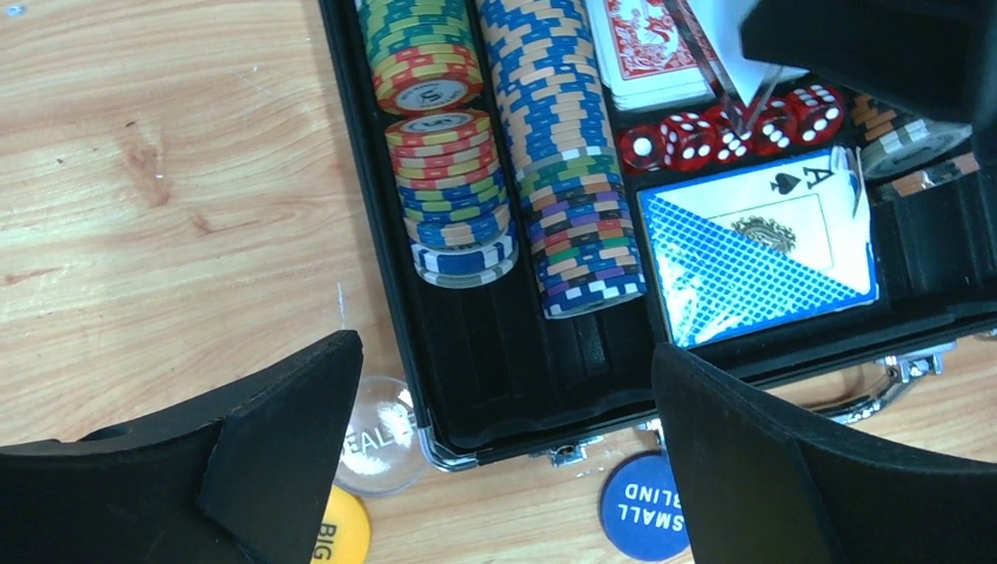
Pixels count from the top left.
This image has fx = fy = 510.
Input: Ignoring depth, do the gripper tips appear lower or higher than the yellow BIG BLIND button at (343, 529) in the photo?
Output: higher
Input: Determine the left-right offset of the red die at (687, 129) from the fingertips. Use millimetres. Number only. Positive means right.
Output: 69
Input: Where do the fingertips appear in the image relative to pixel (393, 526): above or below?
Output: above
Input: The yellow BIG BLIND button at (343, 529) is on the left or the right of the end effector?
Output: left
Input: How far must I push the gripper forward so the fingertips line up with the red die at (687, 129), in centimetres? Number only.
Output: 9
